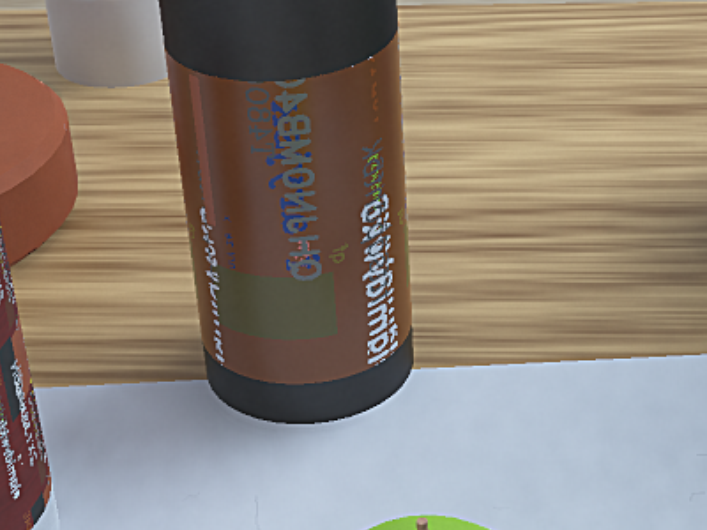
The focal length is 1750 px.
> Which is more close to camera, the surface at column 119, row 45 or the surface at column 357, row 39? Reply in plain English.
Of the surface at column 119, row 45 and the surface at column 357, row 39, the lower depth value goes to the surface at column 357, row 39.
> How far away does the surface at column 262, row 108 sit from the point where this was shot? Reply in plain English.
The surface at column 262, row 108 has a depth from the camera of 0.470 m.
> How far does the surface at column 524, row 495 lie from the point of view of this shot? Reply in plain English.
In camera coordinates, the surface at column 524, row 495 has a depth of 0.491 m.
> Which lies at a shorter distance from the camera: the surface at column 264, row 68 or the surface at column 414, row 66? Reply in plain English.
In this photo, of the surface at column 264, row 68 and the surface at column 414, row 66, the one closer to the camera is the surface at column 264, row 68.
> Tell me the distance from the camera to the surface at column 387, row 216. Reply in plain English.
Looking through the camera, the surface at column 387, row 216 is about 0.504 m away.
